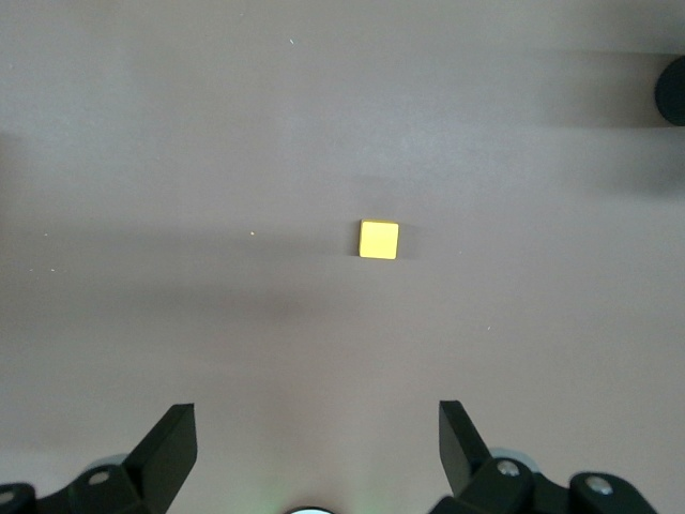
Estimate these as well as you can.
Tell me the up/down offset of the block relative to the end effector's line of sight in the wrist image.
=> 0.039 meters up
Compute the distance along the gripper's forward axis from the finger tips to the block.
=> 0.412 meters
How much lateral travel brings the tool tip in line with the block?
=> 0.059 meters to the right
